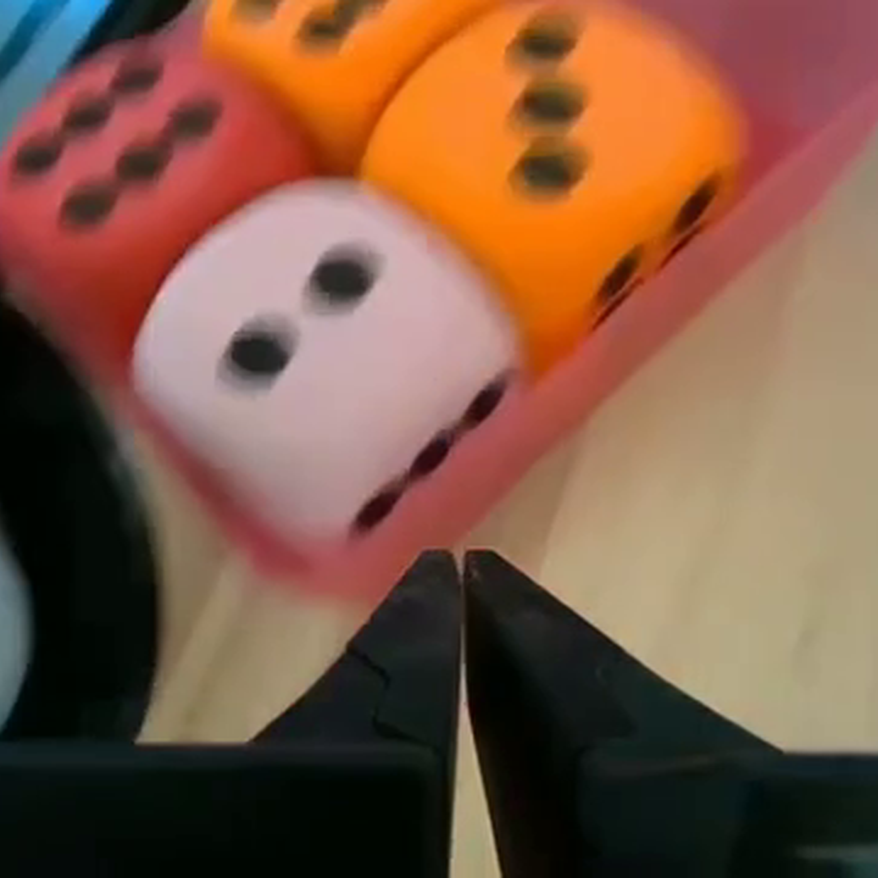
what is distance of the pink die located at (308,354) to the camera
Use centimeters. 18.5
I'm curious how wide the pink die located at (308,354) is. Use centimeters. 7.8
